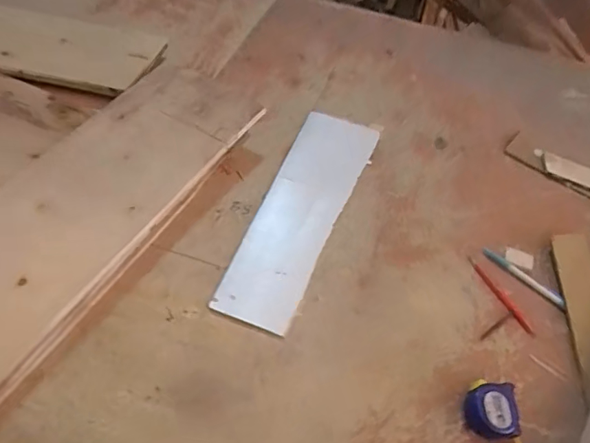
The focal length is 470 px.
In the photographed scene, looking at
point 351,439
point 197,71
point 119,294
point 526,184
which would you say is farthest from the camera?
point 197,71

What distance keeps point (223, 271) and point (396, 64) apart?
615 mm

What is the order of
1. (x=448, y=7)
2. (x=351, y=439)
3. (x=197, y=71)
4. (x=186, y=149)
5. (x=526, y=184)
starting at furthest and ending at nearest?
(x=448, y=7) → (x=197, y=71) → (x=526, y=184) → (x=186, y=149) → (x=351, y=439)

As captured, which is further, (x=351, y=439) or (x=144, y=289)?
(x=144, y=289)

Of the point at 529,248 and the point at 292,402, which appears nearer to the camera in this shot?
the point at 292,402

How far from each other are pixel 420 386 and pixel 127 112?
58.2 cm

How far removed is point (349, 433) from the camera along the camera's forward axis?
1.719 feet

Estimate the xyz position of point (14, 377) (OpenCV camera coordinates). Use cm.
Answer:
(-31.1, 17.3, 52.3)

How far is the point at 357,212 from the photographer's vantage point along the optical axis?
0.73 metres

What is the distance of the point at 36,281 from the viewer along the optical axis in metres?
0.56

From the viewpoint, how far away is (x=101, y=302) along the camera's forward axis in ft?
1.97

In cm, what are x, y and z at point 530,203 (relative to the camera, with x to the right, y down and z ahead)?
(38.2, -2.8, 76.6)

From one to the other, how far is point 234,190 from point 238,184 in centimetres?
1.9

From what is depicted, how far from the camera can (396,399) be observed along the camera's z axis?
55.4cm

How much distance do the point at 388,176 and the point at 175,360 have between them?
44.1 centimetres

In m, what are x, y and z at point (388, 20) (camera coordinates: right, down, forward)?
(0.219, -0.467, 1.101)

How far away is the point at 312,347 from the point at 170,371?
0.17 metres

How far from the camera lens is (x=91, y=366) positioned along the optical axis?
0.55 meters

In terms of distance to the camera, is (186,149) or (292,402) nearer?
(292,402)

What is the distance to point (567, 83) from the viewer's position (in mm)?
1029

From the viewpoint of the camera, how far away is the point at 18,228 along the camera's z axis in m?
0.61

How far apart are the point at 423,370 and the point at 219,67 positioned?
69.2 cm

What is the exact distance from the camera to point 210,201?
721mm
